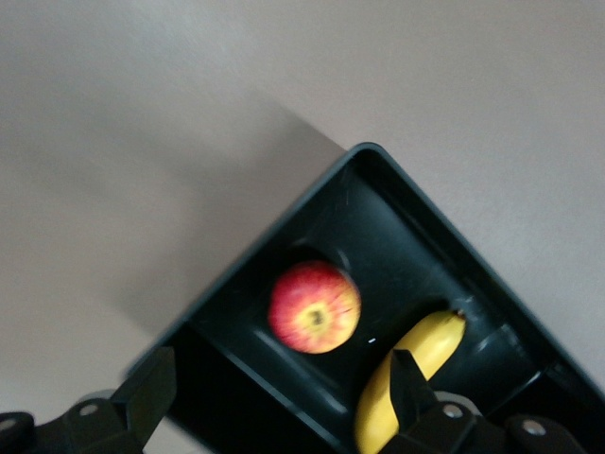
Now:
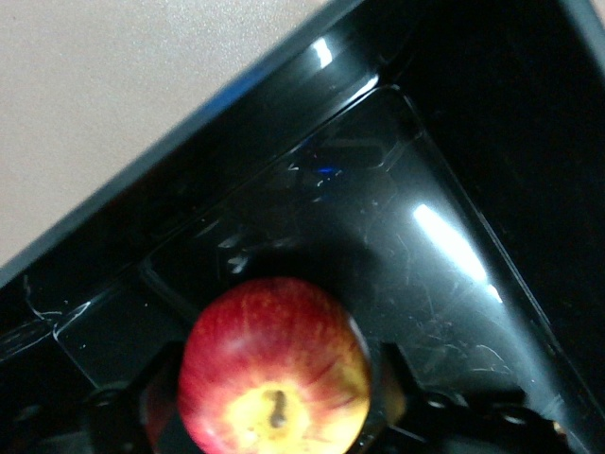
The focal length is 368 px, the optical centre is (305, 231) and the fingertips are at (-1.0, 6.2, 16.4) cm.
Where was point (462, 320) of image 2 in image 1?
[407, 267]
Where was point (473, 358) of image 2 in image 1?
[416, 286]
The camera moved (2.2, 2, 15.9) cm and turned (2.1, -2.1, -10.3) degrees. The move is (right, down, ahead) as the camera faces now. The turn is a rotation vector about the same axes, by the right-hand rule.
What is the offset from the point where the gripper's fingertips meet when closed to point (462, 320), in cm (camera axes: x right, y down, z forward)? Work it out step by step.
Same point in image 1: (407, 267)
Lens distortion: small
With the camera's turn undone = (407, 267) rotated by (-2.1, 2.1, 10.3) degrees = (413, 300)
Disparity in x = 413 − 462 = -49 px
Pixels from centre = 413 − 305 = 108 px
Depth = (focal length × move right − pixels from centre × move ahead) / disparity = (368 × 2.2 − 108 × 15.9) / (-49) = (809.6 − 1717.2) / (-49) = -907.6 / (-49) = 18.5 cm
Right of the camera = (x − centre x) × depth / focal length = (462 − 305) × 18.5 / 368 = 7.9 cm
Down from the camera = (y − centre y) × depth / focal length = (320 − 231) × 18.5 / 368 = 4.5 cm
Offset = (right, down, depth) − fingertips = (7.9, 4.5, 18.5) − (-1.0, 6.2, 16.4) = (8.9, -1.7, 2.1) cm
Between the fingers? no
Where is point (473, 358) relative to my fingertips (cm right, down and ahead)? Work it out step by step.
Same point in image 1: (416, 286)
Lens distortion: small
With the camera's turn undone = (416, 286) rotated by (-2.1, 2.1, 10.3) degrees = (419, 321)
Disparity in x = 419 − 473 = -54 px
Pixels from centre = 419 − 305 = 114 px
Depth = (focal length × move right − pixels from centre × move ahead) / disparity = (368 × 2.2 − 114 × 15.9) / (-54) = (809.6 − 1812.6) / (-54) = -1003 / (-54) = 18.6 cm
Right of the camera = (x − centre x) × depth / focal length = (473 − 305) × 18.6 / 368 = 8.5 cm
Down from the camera = (y − centre y) × depth / focal length = (358 − 231) × 18.6 / 368 = 6.4 cm
Offset = (right, down, depth) − fingertips = (8.5, 6.4, 18.6) − (-1.0, 6.2, 16.4) = (9.5, 0.2, 2.2) cm
Between the fingers? no
